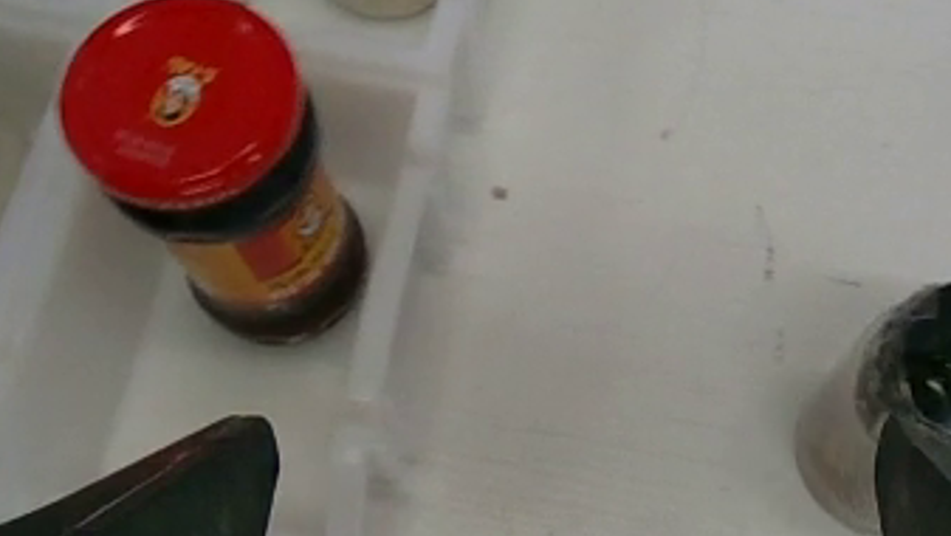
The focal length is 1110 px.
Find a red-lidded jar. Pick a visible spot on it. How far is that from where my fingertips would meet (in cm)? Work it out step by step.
Where the fingertips would meet: pixel (571, 450), depth ≈ 14.9 cm
Red-lidded jar: pixel (187, 114), depth ≈ 30.3 cm
Ahead = object depth - fingertip depth = 30.3 - 14.9 = 15.4 cm
Right of the fingertips ≈ -11.2 cm
Down from the fingertips ≈ -7.5 cm
Total distance = sqrt(ahead^2 + right^2 + down^2) = sqrt(15.4^2 + (-11.2)^2 + (-7.5)^2) = 20.5 cm
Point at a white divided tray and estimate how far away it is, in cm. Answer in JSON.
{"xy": [83, 359], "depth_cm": 38.7}
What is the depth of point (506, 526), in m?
0.405
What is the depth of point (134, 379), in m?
0.415
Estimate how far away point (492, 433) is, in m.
0.416
